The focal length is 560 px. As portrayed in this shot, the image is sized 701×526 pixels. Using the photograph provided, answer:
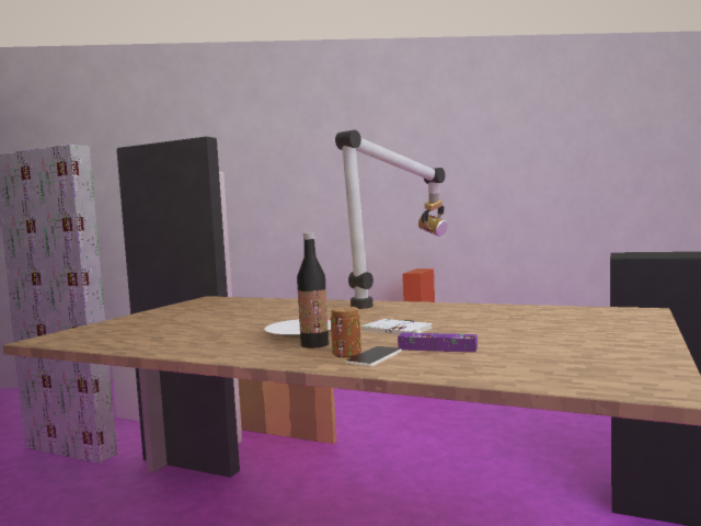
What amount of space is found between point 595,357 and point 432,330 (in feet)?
1.563

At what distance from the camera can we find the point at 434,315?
1840 mm

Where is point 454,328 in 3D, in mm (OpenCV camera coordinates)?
(300, 189, 1627)

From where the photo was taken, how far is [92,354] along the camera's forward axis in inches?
60.51

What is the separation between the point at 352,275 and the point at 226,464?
1.204 m

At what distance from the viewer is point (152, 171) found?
261.8 centimetres

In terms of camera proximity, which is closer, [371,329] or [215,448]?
[371,329]

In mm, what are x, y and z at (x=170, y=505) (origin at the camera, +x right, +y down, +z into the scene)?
(-764, 1028, 2383)

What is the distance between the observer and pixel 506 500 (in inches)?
90.33

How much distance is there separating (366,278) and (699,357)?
1.206m

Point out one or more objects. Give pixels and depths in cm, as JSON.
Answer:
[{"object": "phone", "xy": [372, 356], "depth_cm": 132.3}, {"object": "bottle", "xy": [312, 298], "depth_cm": 145.6}, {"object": "jar", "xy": [345, 332], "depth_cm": 134.3}, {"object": "book", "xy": [395, 327], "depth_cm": 161.7}]

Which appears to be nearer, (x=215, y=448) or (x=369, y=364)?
(x=369, y=364)

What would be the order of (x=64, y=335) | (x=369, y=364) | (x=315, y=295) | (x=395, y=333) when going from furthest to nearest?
(x=64, y=335) → (x=395, y=333) → (x=315, y=295) → (x=369, y=364)

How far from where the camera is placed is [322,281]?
1468mm

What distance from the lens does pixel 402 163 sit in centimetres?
215.4

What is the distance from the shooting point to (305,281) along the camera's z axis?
1.455 m

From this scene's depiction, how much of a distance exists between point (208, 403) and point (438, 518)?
3.756 feet

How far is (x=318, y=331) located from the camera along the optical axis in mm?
1466
